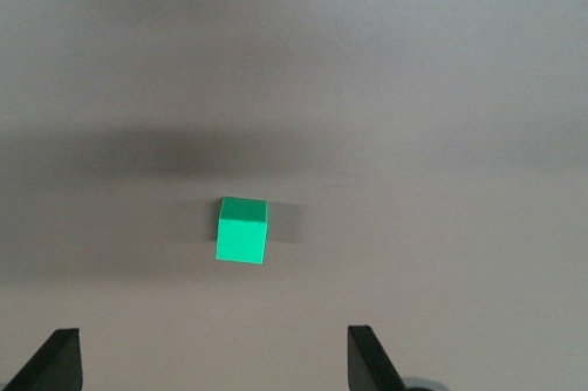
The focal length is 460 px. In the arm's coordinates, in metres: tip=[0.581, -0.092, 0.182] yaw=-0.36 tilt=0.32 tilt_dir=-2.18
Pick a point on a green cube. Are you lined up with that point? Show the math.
Green cube: at (244, 218)
Going straight down, the gripper lands at: (248, 145)
Gap right in the image ≈ -0.002 m
Gap up in the image ≈ -0.047 m
Image right, in the arm's axes = (cos(yaw), sin(yaw)) = (cos(-0.36), sin(-0.36)) = (0.936, -0.352)
Image up, in the arm's axes = (-sin(yaw), cos(yaw)) = (0.352, 0.936)
Move = gap right × image right + gap up × image up = -0.002 × (0.936, -0.352) + (-0.047) × (0.352, 0.936) = (-0.018, -0.043) m
New position = tip + move = (0.581, -0.092) + (-0.018, -0.043) = (0.563, -0.135) m
Length of the move = √((-0.018)² + (-0.043)²) = 0.047 m
Lined up (within 0.02 m)? 0.047 ≥ 0.02, so no
